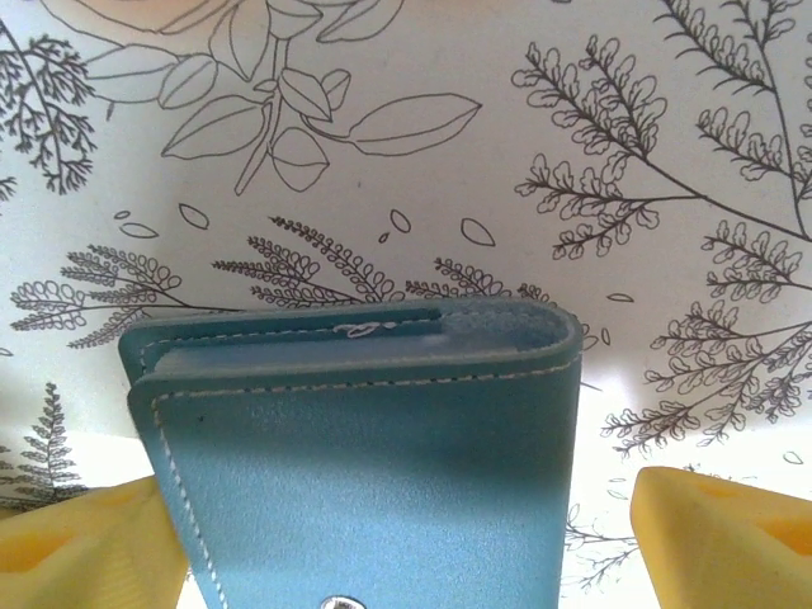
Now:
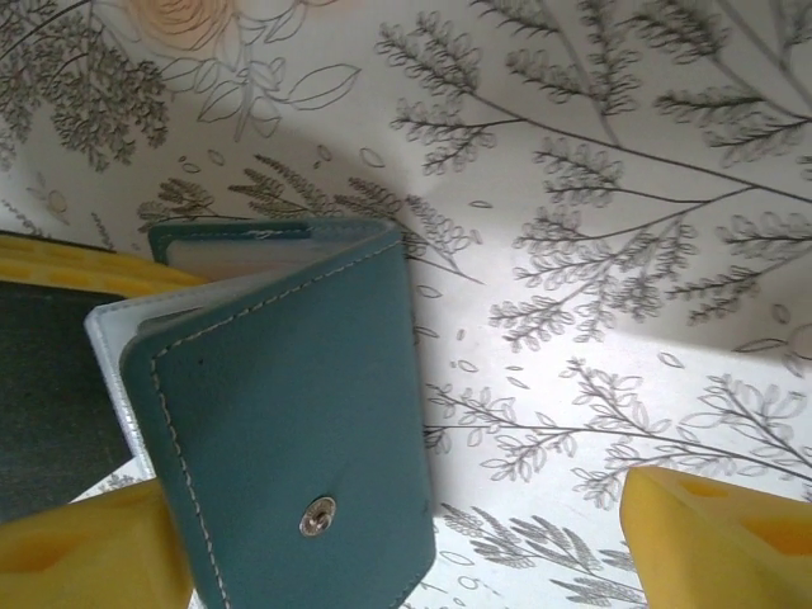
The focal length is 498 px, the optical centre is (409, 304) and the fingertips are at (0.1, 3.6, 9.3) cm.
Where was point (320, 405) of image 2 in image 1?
out of view
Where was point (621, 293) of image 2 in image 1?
[760, 394]
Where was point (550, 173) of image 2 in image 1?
[717, 263]
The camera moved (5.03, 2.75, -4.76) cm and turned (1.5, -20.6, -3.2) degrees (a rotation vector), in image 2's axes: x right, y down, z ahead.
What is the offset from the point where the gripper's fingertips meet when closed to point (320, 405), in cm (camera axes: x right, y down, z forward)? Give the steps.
Match in image 1: out of view, so can't triangulate
Depth by eye ≈ 10.2 cm
Right of the camera = (x − centre x) × depth / focal length = (320 − 409) × 10.2 / 498 = -1.8 cm
Down from the camera = (y − centre y) × depth / focal length = (405 − 304) × 10.2 / 498 = 2.1 cm
From the fingertips = (right, down, depth) − fingertips = (-1.8, 2.1, 10.2) − (0.1, 3.6, 9.3) = (-1.9, -1.5, 0.9) cm
Between the fingers? maybe
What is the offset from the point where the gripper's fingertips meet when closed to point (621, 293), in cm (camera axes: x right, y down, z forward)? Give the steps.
Match in image 1: (760, 394)
Lens distortion: small
Without the rotation = (760, 394) rotated by (-1.5, 20.6, 3.2) degrees = (1136, 487)
Disparity in x = 1136 − 621 = 515 px
Pixels from centre = 1136 − 409 = 727 px
Depth = (focal length × move right − pixels from centre × move ahead) / disparity = (498 × 5.03 − 727 × (-4.76)) / 515 = (2504.94 − (-3460.52)) / 515 = 5965.46 / 515 = 11.6 cm
Right of the camera = (x − centre x) × depth / focal length = (621 − 409) × 11.6 / 498 = 4.9 cm
Down from the camera = (y − centre y) × depth / focal length = (293 − 304) × 11.6 / 498 = -0.3 cm
From the fingertips = (right, down, depth) − fingertips = (4.9, -0.3, 11.6) − (0.1, 3.6, 9.3) = (4.8, -3.9, 2.3) cm
Between the fingers? no
